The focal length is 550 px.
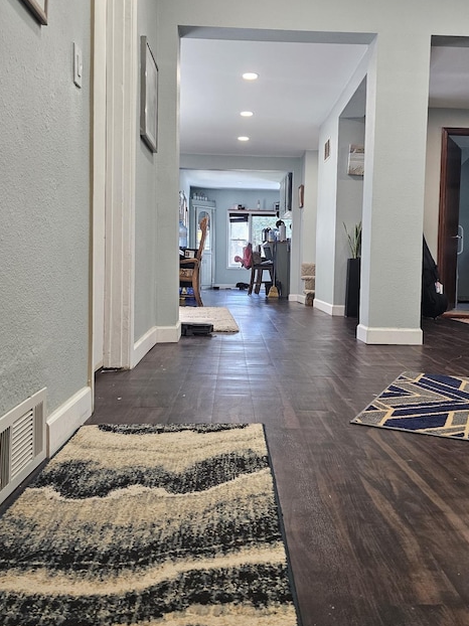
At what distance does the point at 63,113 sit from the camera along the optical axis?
5.04ft

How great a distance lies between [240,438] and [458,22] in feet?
11.0

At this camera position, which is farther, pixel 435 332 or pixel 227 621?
pixel 435 332

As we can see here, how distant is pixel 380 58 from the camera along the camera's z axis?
3.61m

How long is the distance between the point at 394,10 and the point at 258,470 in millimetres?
3406

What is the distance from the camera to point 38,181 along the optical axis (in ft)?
4.46

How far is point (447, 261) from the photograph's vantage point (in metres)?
6.26

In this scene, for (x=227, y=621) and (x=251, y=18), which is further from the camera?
(x=251, y=18)

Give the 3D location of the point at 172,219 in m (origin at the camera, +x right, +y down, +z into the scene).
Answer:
(-0.41, -0.62, 3.64)

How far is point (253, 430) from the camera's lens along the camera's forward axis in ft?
5.54

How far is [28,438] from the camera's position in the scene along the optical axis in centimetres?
133

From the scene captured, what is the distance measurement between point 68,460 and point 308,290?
21.3 feet

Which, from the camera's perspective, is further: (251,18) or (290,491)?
(251,18)

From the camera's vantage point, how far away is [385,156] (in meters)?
3.69

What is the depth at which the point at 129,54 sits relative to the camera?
2664mm

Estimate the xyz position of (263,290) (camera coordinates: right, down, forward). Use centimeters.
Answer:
(63, -50, 1200)

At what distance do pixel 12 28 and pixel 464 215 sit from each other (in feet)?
30.4

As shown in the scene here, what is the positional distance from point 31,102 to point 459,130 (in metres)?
5.89

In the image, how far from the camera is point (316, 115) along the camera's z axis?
651cm

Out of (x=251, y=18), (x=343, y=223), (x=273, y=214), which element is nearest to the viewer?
(x=251, y=18)

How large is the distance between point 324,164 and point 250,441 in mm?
5799

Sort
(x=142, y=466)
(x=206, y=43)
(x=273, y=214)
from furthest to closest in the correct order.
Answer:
1. (x=273, y=214)
2. (x=206, y=43)
3. (x=142, y=466)

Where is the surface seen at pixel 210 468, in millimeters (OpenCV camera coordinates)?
(-58, 383, 1378)
